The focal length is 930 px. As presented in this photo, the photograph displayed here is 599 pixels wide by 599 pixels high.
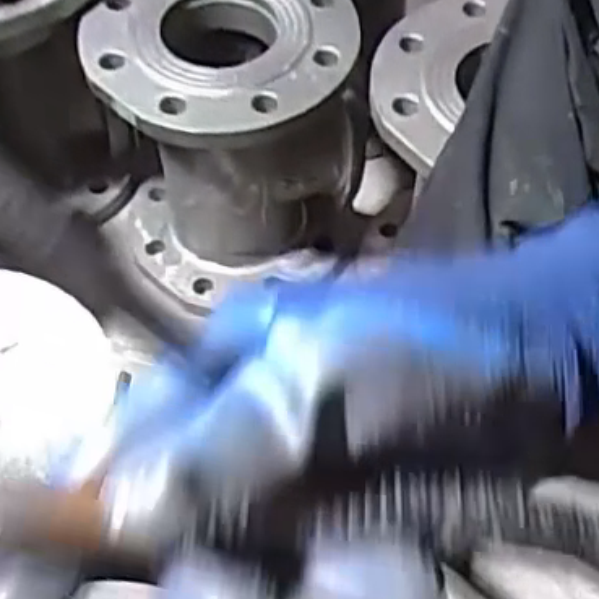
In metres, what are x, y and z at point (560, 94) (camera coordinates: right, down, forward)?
(0.124, -0.096, 0.446)

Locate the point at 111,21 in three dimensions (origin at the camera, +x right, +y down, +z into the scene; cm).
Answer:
(-13.1, -19.3, 67.8)

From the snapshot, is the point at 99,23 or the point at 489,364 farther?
the point at 99,23

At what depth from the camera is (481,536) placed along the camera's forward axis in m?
0.232

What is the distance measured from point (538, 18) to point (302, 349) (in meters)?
0.315

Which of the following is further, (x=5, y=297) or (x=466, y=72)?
(x=466, y=72)

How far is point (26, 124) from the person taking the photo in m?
0.805

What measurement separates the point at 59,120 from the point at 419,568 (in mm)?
665

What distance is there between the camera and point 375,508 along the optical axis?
0.224m

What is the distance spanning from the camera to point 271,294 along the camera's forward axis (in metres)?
0.238

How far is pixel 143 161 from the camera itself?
2.789ft

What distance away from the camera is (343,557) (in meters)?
0.222

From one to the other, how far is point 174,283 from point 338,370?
61.9cm

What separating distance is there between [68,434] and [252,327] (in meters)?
0.269

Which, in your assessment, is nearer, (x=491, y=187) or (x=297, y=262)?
(x=491, y=187)

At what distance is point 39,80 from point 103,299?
0.180 meters

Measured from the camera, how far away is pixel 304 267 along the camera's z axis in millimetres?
828

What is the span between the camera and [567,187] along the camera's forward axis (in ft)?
1.502

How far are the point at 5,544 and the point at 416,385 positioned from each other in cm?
31.1

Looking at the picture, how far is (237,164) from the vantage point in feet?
2.323

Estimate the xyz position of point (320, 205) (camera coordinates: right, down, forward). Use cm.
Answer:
(1.9, -8.2, 82.5)

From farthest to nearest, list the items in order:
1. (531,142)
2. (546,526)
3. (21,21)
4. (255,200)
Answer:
(255,200) > (21,21) > (531,142) > (546,526)

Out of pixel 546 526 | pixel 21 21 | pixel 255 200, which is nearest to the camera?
pixel 546 526
